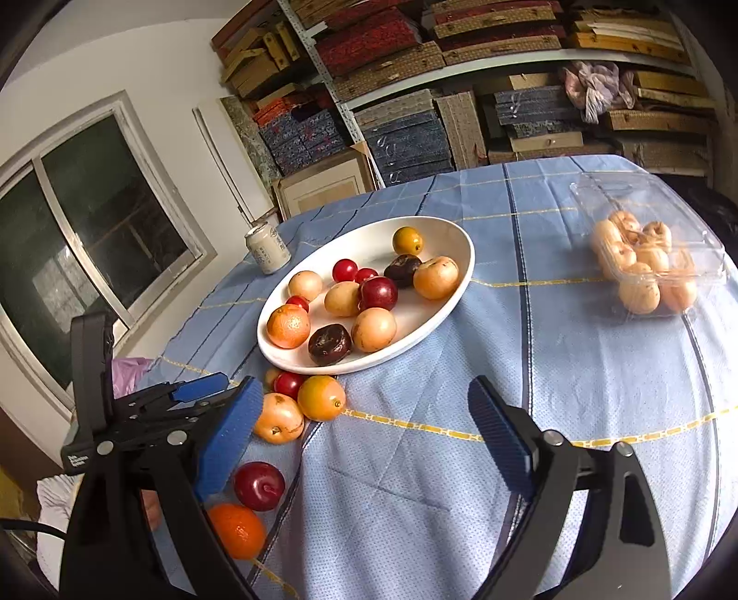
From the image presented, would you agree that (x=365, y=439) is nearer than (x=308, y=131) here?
Yes

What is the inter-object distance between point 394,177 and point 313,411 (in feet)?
4.507

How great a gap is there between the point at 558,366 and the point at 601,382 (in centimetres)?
3.8

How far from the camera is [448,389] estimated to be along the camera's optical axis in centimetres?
20.0

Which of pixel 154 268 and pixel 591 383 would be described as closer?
pixel 591 383

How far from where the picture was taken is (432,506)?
13.6cm

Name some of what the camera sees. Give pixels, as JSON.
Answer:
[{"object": "clear plastic clamshell", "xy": [668, 222]}]

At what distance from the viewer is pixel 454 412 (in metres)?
0.183

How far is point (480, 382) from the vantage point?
0.102 m

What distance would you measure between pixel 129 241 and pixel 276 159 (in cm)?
102.5

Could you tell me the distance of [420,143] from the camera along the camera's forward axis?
3.845 feet

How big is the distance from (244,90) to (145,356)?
1579 mm

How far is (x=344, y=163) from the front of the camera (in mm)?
1292

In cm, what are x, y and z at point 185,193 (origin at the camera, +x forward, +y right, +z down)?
(117.3, -93.6, -57.4)

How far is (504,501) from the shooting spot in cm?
11.9

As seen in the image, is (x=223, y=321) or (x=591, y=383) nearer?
(x=591, y=383)

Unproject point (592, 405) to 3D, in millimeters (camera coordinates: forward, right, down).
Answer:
(133, 150, 67)

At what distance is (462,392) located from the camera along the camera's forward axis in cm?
19.3
